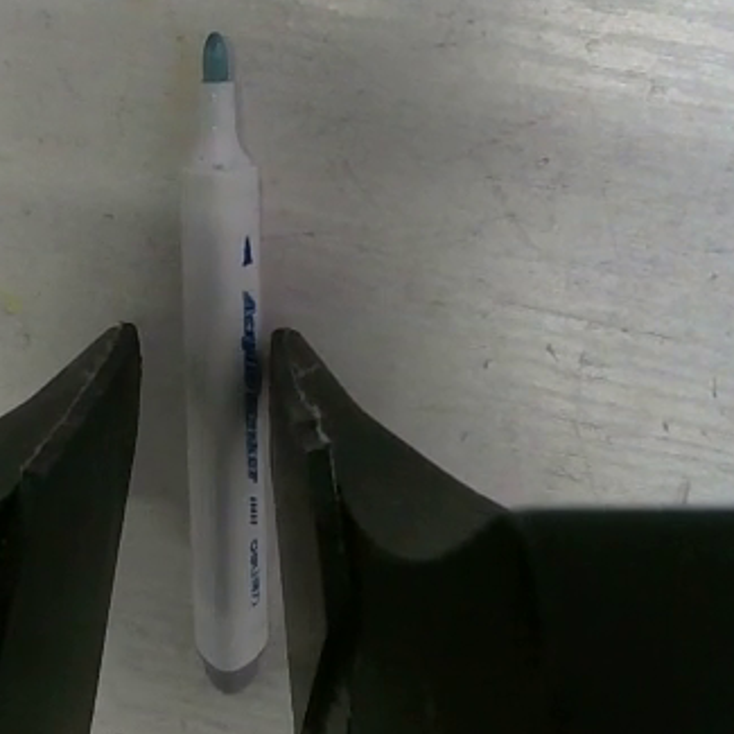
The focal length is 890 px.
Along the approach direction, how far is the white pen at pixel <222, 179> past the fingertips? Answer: roughly 0.6 in
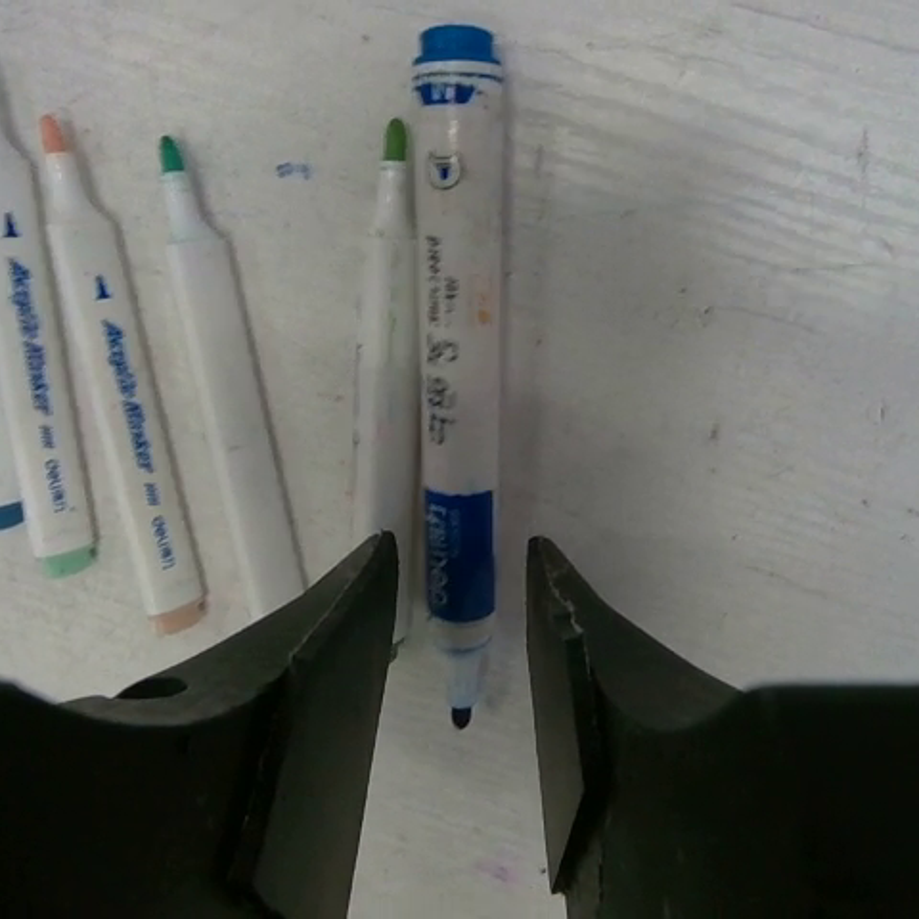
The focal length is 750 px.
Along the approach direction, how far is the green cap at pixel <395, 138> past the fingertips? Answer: roughly 2.0 in
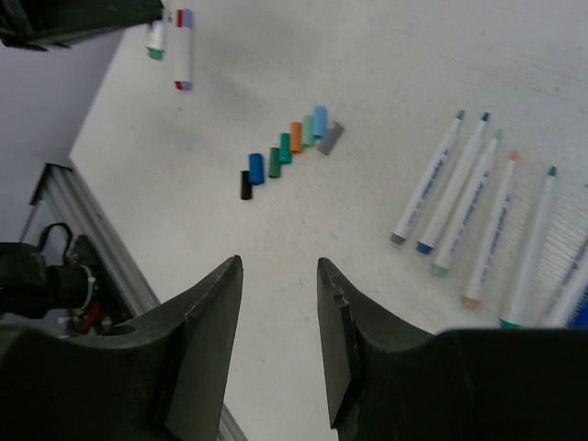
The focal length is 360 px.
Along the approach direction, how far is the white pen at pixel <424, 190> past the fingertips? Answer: roughly 4.5 in
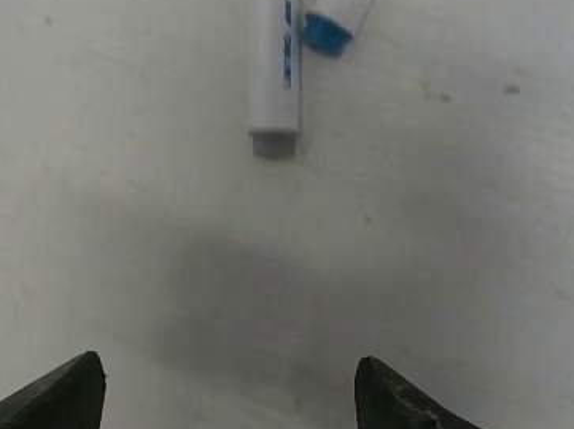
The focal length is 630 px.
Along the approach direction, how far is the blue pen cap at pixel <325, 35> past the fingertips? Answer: roughly 2.4 in
